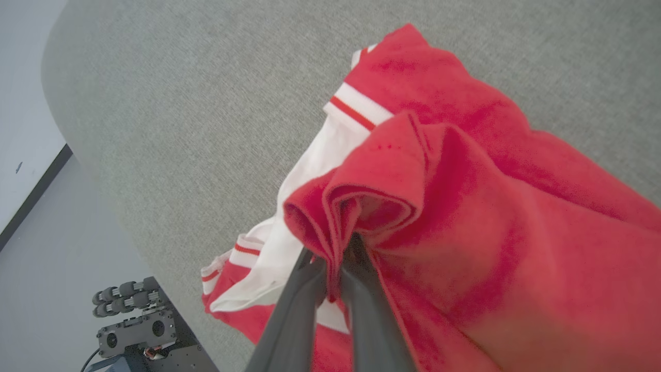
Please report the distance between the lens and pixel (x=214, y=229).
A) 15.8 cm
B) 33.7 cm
A

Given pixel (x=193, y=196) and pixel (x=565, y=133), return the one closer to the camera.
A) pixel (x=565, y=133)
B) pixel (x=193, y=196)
A

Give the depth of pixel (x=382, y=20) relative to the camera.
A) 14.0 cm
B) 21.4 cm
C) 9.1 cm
A

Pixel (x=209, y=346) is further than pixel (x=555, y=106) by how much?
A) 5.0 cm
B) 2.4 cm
A

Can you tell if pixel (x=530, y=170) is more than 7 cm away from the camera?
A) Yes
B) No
A

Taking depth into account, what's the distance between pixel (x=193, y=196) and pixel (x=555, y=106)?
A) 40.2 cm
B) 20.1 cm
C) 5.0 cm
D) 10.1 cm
B

